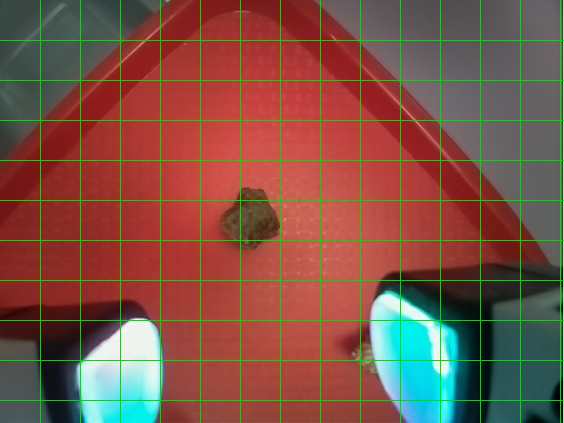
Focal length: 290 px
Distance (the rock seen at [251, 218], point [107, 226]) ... 0.091 m.
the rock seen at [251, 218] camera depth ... 0.162 m.
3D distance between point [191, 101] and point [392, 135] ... 0.131 m.
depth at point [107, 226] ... 0.175 m.
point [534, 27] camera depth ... 0.205 m.
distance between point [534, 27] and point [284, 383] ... 0.337 m.
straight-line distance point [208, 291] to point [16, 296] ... 0.124 m.
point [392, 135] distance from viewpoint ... 0.187 m.
